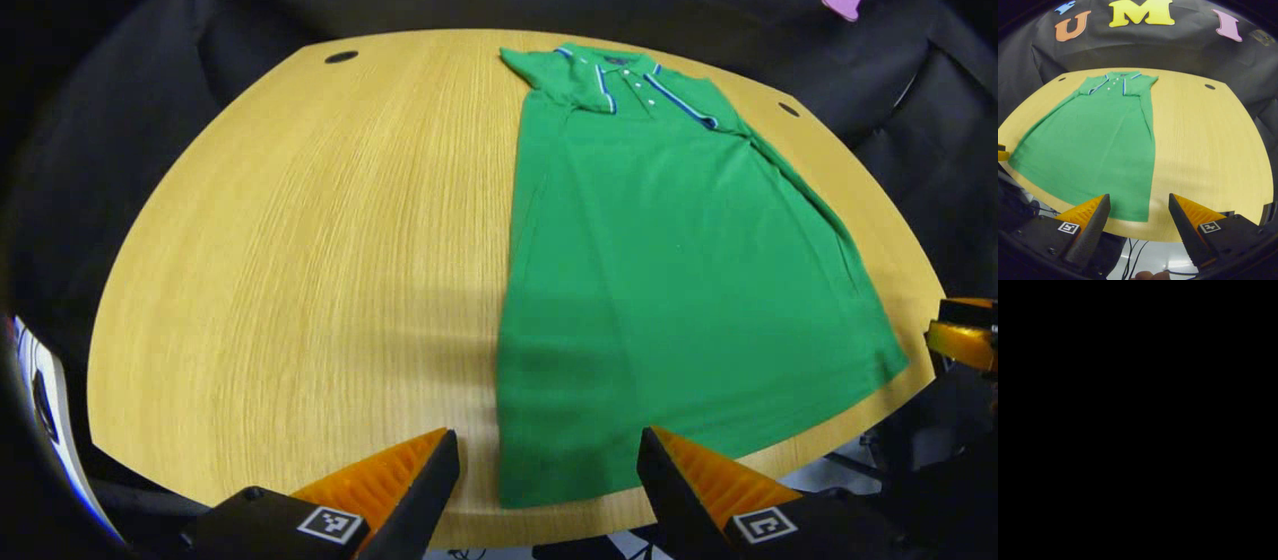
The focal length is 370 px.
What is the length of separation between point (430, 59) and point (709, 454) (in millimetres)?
549

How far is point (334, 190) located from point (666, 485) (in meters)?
0.285

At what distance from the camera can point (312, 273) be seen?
208mm

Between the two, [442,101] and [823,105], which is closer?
[442,101]

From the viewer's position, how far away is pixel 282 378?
0.558ft

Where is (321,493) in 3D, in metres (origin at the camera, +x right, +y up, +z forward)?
(-0.061, -0.075, 0.087)

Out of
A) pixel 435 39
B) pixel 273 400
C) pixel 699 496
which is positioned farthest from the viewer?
pixel 435 39

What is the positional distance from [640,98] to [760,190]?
191mm

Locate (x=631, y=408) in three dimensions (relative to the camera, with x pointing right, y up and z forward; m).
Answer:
(0.067, -0.076, 0.167)

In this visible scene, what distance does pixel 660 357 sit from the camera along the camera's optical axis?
7.20 inches

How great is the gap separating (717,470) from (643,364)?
9.3 cm

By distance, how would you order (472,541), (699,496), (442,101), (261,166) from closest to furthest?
(699,496) → (472,541) → (261,166) → (442,101)

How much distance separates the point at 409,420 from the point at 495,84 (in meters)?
0.384

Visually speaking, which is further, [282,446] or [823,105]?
[823,105]

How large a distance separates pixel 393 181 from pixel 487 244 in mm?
98

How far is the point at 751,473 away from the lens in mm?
81

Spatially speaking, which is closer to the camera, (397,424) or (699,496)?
(699,496)

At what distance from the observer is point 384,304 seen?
0.199 meters

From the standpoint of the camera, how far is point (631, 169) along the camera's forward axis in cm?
27.3

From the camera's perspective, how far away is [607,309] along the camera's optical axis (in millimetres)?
199

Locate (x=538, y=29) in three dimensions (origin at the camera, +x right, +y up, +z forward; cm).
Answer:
(4.7, 53.0, 51.4)

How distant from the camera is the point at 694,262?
0.222 metres

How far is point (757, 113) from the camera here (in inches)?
16.28
